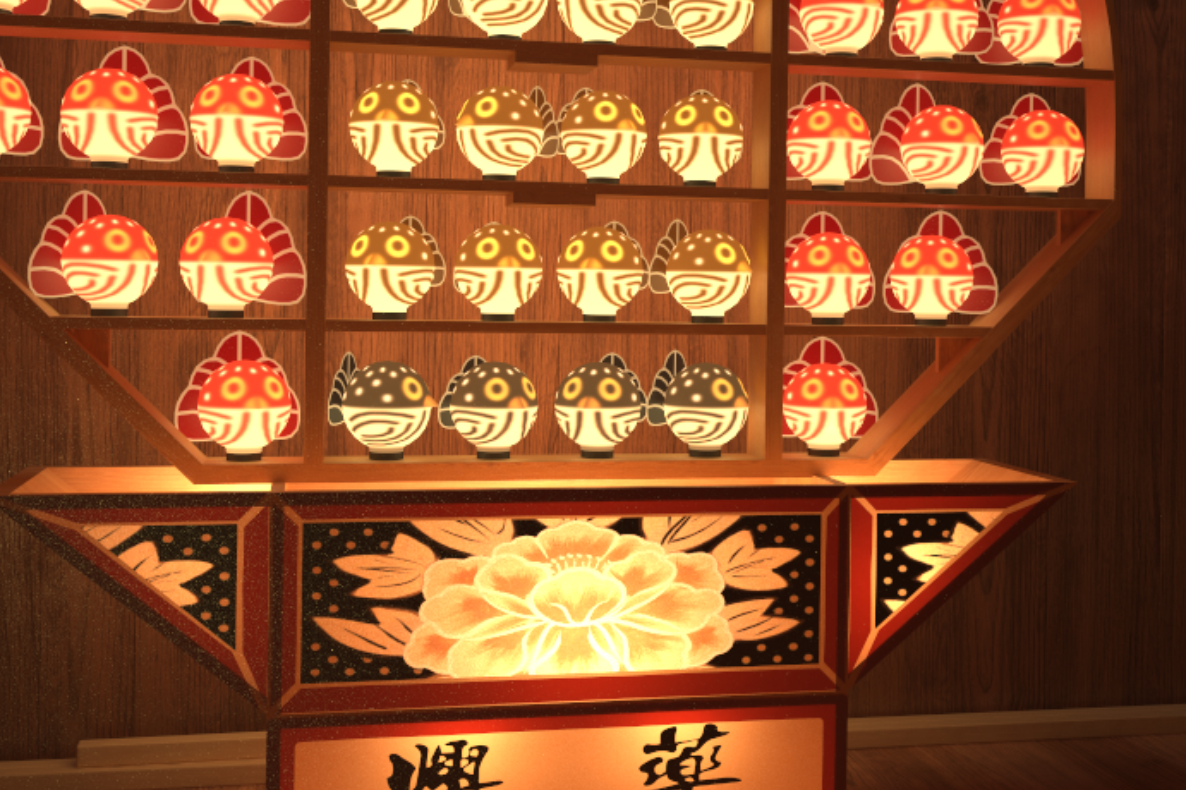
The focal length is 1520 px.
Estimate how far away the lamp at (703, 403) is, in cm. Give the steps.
Endpoints: (658, 371), (737, 433)
Actual size ~ 16.6 cm
Apparent size = sqrt((737 - 658)**2 + (433 - 371)**2) = 100 px
Depth = focal length * actual size / apparent size = 1520 * 16.6 / 100 = 252.3 cm
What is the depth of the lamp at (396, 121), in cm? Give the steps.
Endpoints: (364, 91), (423, 160)
Actual size ~ 14.2 cm
Apparent size = sqrt((423 - 364)**2 + (160 - 91)**2) = 91 px
Depth = focal length * actual size / apparent size = 1520 * 14.2 / 91 = 237.2 cm
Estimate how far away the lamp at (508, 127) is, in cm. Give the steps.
Endpoints: (456, 133), (558, 133)
Actual size ~ 16.4 cm
Apparent size = 558 - 456 = 102 px
Depth = focal length * actual size / apparent size = 1520 * 16.4 / 102 = 244.4 cm
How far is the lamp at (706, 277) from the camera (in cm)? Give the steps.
Endpoints: (660, 239), (739, 299)
Actual size ~ 16.4 cm
Apparent size = sqrt((739 - 660)**2 + (299 - 239)**2) = 99 px
Depth = focal length * actual size / apparent size = 1520 * 16.4 / 99 = 251.8 cm
